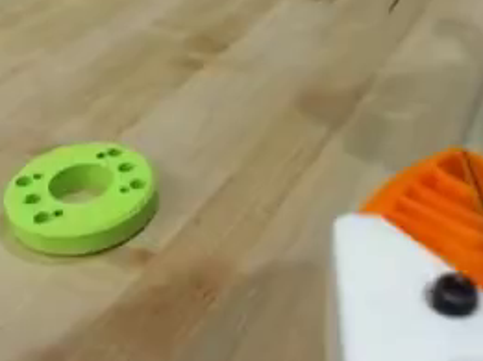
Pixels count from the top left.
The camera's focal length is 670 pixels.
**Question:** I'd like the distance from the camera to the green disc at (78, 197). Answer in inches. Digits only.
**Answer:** 16.6

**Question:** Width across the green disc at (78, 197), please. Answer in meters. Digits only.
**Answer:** 0.085

